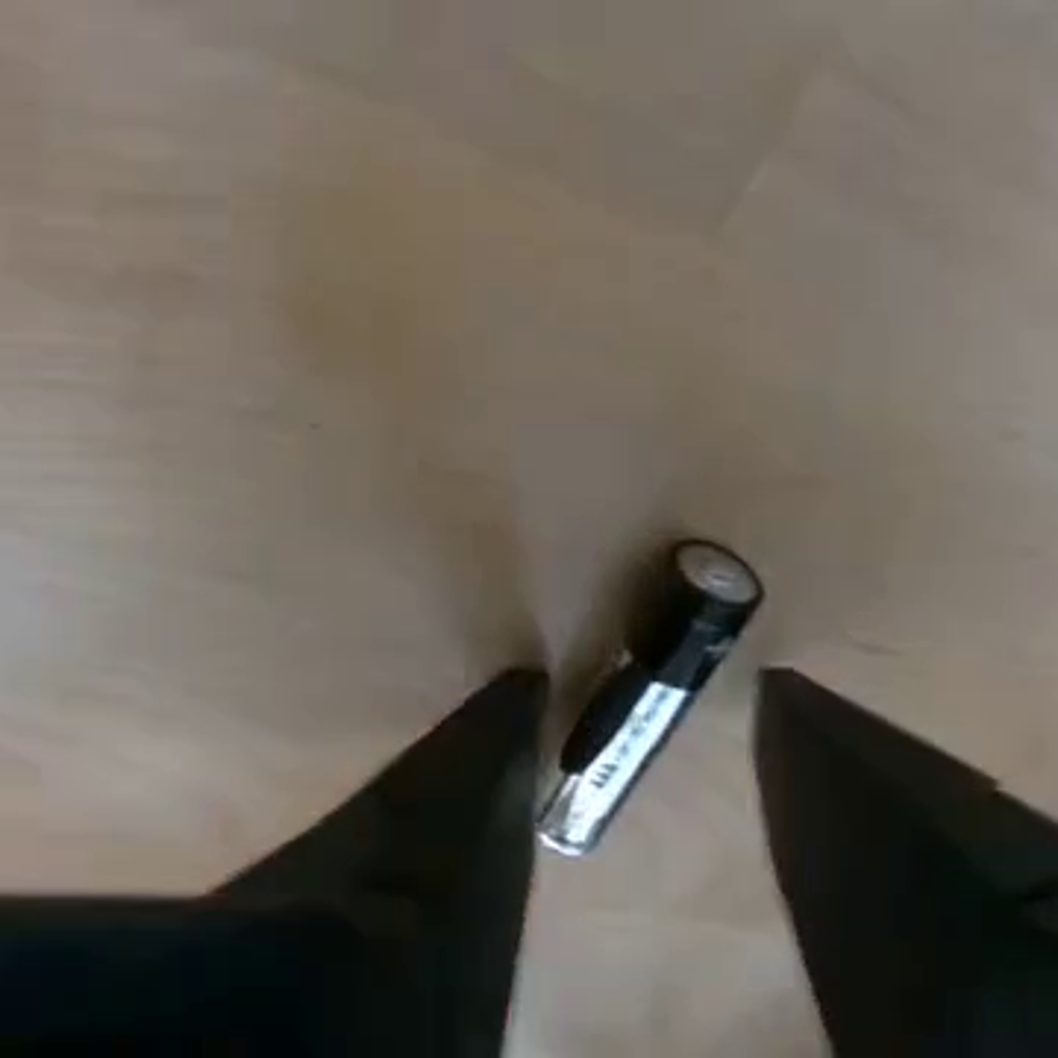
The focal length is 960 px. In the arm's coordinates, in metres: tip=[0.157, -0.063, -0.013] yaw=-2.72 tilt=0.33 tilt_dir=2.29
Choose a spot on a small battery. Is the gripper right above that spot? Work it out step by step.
Small battery: at (648, 692)
Spot straight below the gripper: (657, 697)
Gap right in the picture ≈ -0.004 m
Gap up in the picture ≈ 0.009 m
Picture right, in the arm's axes = (cos(yaw), sin(yaw)) = (cos(-2.72), sin(-2.72)) = (-0.912, -0.409)
Picture up, in the arm's axes = (-sin(yaw), cos(yaw)) = (0.409, -0.912)
Move = gap right × picture right + gap up × picture up = -0.004 × (-0.912, -0.409) + 0.009 × (0.409, -0.912) = (0.007, -0.007) m
Goal = tip + move = (0.157, -0.063) + (0.007, -0.007) = (0.164, -0.070) m
Distance to move = √(0.007² + (-0.007)²) = 0.010 m
Lined up (within 0.02 m)? 0.010 < 0.02, so yes
